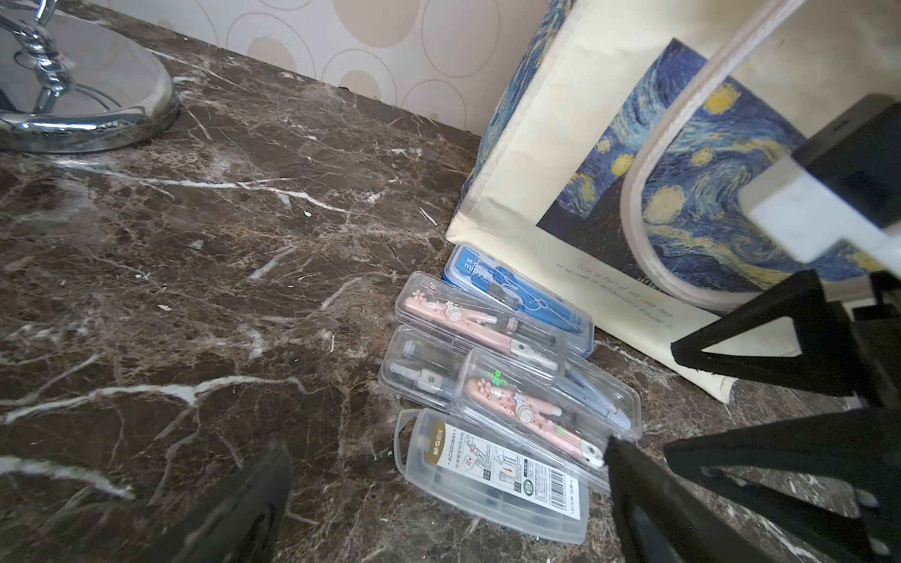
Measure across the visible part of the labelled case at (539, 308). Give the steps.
Actual span ≈ 15.8 cm
Edge pixels: (450, 258), (593, 339)
Span in pixels = √((593 - 450)² + (339 - 258)²) = 164 px
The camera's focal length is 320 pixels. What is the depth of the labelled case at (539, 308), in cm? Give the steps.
Distance from the camera = focal length · actual span / span in pixels = 320 · 15.8 / 164 = 30.8 cm
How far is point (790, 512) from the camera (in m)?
0.129
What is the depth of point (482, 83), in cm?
46.1
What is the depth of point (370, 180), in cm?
33.2
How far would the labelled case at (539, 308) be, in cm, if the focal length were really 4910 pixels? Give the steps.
Distance from the camera = focal length · actual span / span in pixels = 4910 · 15.8 / 164 = 473.0 cm
